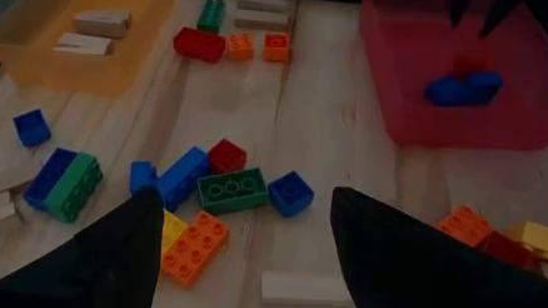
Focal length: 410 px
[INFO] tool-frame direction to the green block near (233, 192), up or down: Down.
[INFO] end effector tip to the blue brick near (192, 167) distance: 288 millimetres.
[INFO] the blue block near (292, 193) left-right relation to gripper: Right.
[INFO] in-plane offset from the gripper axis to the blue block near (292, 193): Right 62 millimetres, down 126 millimetres.
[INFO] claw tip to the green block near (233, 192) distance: 280 millimetres.
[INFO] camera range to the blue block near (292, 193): 387 millimetres.
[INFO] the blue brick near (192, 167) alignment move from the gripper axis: Left 34 millimetres, down 106 millimetres.
